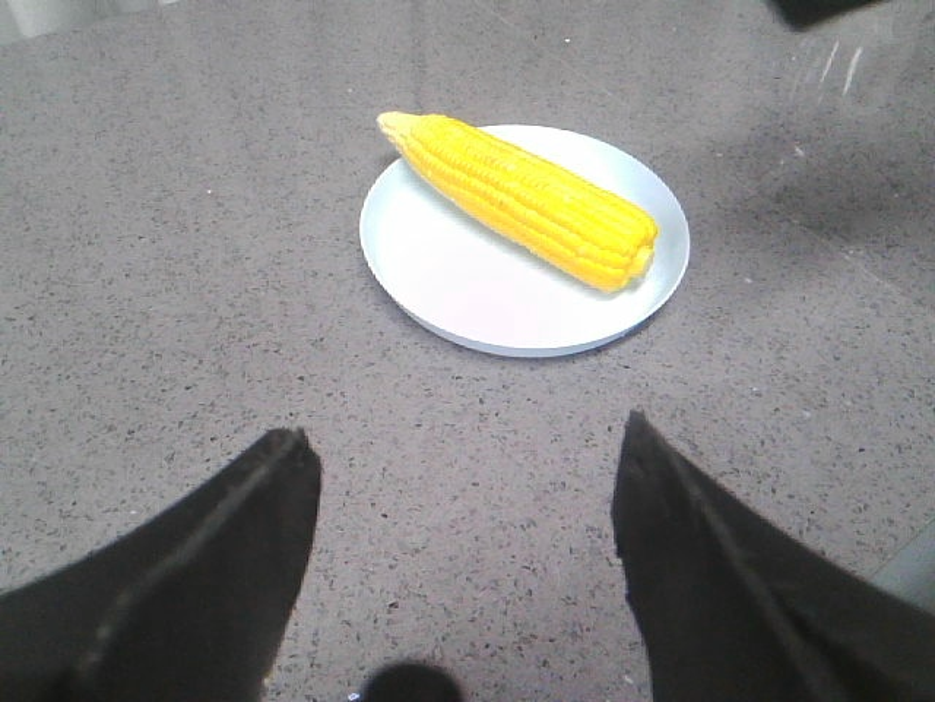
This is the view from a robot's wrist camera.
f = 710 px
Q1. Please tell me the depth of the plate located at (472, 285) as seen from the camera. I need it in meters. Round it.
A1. about 0.39 meters

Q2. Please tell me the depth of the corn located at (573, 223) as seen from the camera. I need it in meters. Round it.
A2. about 0.36 meters

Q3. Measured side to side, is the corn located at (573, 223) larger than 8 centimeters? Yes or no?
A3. no

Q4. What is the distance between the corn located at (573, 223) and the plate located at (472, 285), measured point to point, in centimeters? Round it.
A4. about 6 centimeters

